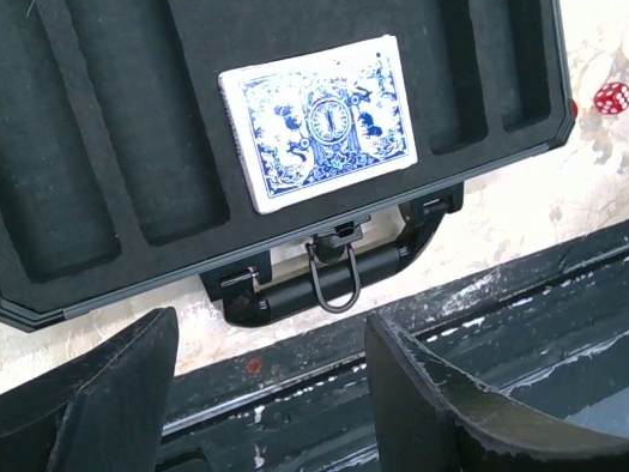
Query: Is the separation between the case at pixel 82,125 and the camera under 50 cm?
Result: yes
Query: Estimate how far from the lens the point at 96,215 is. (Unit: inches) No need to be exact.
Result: 9 in
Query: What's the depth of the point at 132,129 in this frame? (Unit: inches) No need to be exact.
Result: 10 in
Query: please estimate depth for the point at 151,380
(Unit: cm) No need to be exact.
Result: 12 cm
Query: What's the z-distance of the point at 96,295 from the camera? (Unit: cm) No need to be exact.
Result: 23 cm
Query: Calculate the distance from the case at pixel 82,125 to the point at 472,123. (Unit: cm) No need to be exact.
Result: 21 cm
